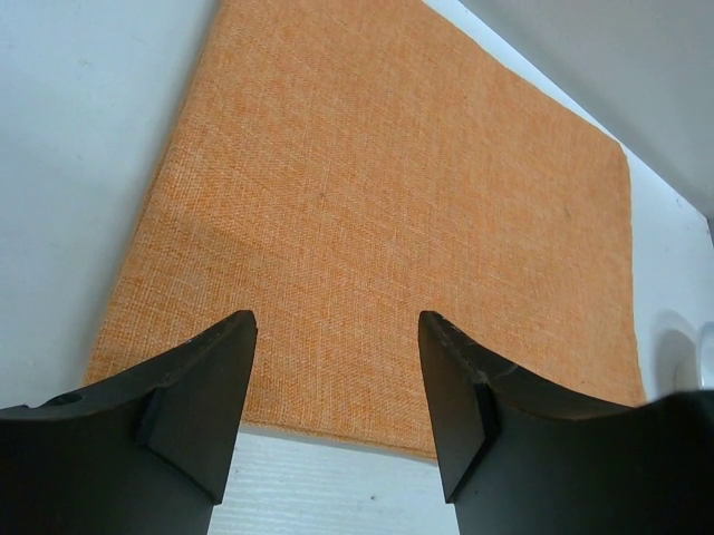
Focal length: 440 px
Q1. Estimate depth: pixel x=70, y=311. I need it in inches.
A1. 7.4 inches

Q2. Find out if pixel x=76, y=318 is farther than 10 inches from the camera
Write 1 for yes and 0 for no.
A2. 0

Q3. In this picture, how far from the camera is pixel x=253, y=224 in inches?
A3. 9.2 inches

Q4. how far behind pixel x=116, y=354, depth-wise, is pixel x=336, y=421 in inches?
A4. 1.8 inches

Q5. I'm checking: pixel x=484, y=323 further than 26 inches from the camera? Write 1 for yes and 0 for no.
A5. 0

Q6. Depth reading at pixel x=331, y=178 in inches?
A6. 10.9 inches

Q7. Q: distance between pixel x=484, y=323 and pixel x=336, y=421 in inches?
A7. 5.7 inches

